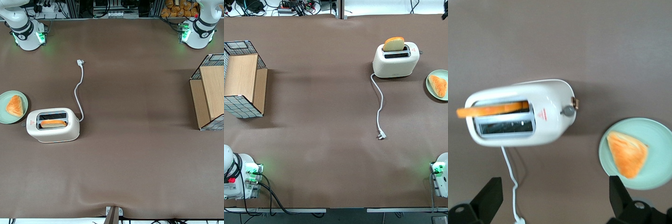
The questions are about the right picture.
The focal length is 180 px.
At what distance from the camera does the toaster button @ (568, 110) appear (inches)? Close to 14.4 in.
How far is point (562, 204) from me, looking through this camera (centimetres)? I'd say 58.2 cm.
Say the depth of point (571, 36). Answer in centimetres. The camera is 46.8 cm from point (571, 36).
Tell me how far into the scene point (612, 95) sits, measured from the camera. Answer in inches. About 18.5 in.
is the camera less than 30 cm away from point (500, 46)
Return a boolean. False
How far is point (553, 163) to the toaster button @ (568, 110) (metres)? roughly 0.255 m
